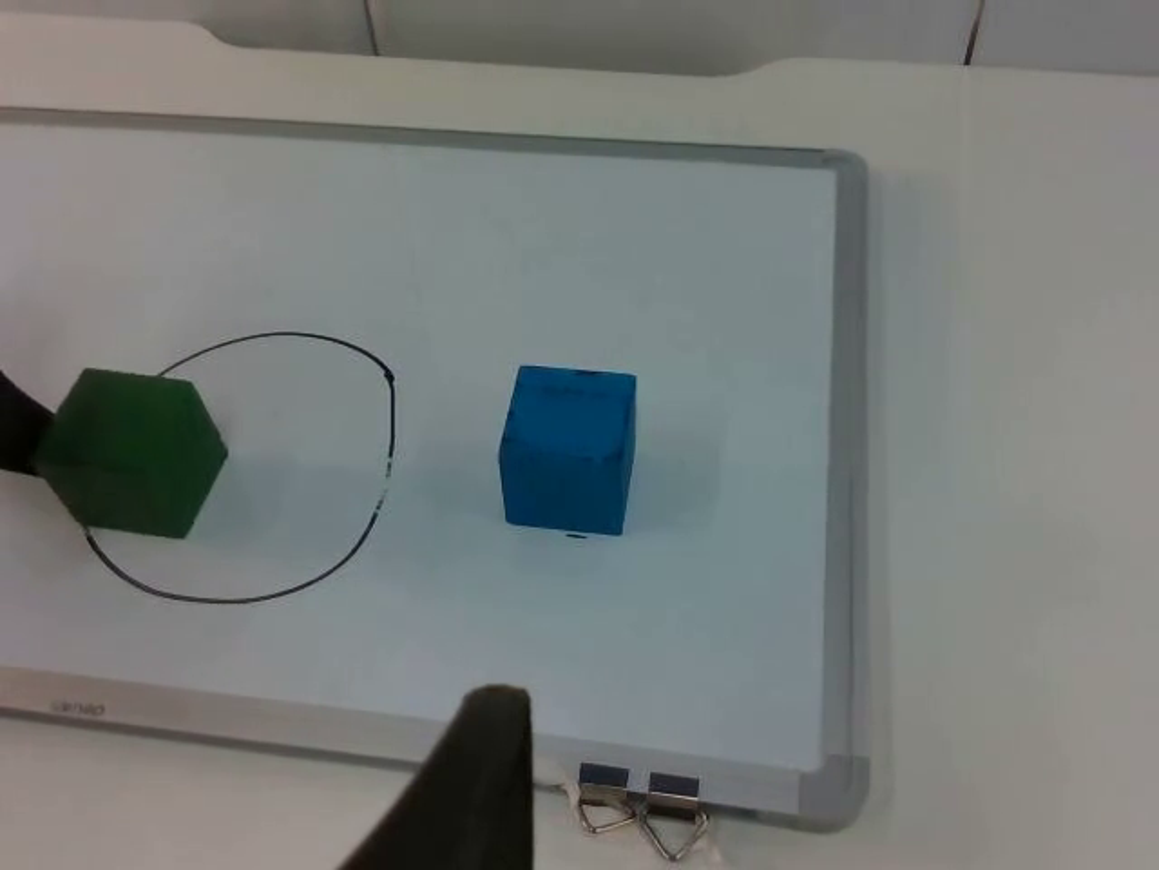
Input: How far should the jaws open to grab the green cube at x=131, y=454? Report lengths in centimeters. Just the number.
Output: 7.3
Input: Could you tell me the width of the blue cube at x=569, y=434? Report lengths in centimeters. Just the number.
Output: 5.3
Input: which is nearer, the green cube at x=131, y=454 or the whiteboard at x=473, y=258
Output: green cube
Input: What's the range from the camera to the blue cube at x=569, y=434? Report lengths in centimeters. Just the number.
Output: 43.9
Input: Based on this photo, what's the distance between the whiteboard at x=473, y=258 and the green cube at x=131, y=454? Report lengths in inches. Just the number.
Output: 8.6
